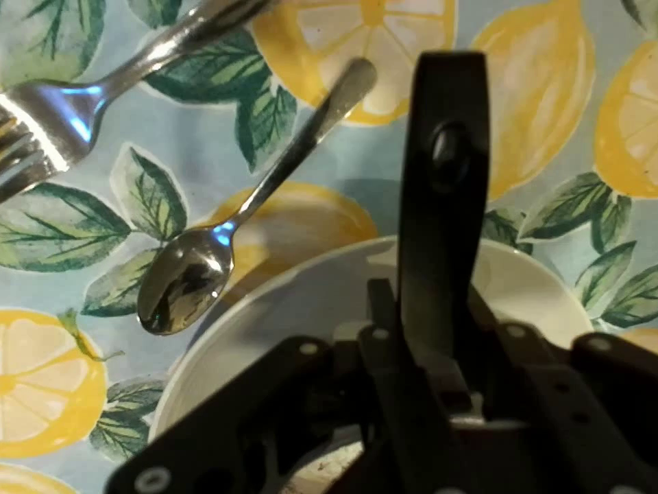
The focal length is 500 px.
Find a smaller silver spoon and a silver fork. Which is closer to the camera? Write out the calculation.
Smaller silver spoon: at (186, 276), depth ≈ 19.9 cm
Silver fork: at (31, 131), depth ≈ 17.1 cm
Depths: 17.1 < 19.9
Answer: silver fork
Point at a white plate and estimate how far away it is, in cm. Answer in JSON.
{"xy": [308, 300], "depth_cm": 20.9}
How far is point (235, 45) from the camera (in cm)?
17.4
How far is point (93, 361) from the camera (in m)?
0.215
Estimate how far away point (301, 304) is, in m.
0.209
